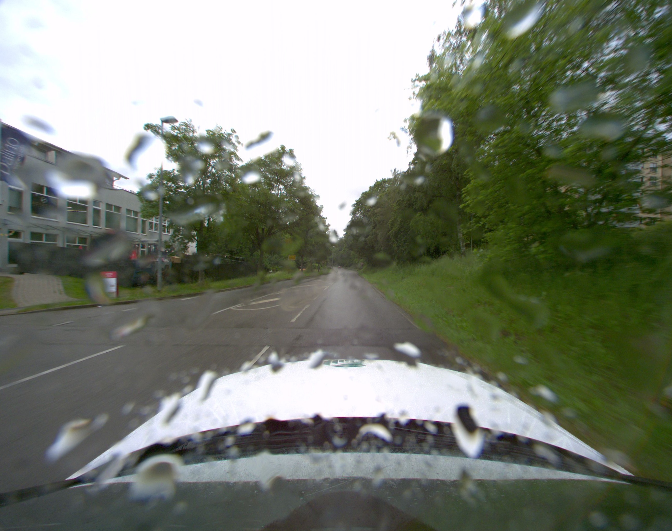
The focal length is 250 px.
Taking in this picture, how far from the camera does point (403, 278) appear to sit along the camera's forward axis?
2298 cm

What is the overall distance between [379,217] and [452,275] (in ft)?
95.5

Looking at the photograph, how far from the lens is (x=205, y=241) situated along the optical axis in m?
15.2

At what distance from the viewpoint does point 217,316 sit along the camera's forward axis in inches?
298

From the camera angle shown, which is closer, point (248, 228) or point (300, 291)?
point (300, 291)

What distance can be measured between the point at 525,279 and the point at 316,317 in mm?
6612

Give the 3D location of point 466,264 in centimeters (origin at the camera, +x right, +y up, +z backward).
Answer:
(661, -4, -1326)

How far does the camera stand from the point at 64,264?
52.1 feet

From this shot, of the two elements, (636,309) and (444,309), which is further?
(444,309)

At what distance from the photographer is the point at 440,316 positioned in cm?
762

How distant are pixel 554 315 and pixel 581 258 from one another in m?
3.36

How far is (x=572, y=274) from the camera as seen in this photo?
21.6 ft

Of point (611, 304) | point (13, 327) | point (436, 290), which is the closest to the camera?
point (611, 304)

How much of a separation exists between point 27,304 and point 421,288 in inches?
699

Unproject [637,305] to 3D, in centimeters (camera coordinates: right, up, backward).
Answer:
(553, -77, -469)

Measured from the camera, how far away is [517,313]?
6.50 meters

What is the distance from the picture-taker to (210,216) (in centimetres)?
1596

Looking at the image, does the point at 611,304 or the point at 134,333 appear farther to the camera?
the point at 134,333

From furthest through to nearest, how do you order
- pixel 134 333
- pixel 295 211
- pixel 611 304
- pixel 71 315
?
pixel 295 211
pixel 71 315
pixel 134 333
pixel 611 304

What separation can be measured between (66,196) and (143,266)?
12.3 m

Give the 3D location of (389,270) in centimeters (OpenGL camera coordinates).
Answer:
(656, -86, -3404)

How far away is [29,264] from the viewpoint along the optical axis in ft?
51.5

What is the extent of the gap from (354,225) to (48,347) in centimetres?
5318
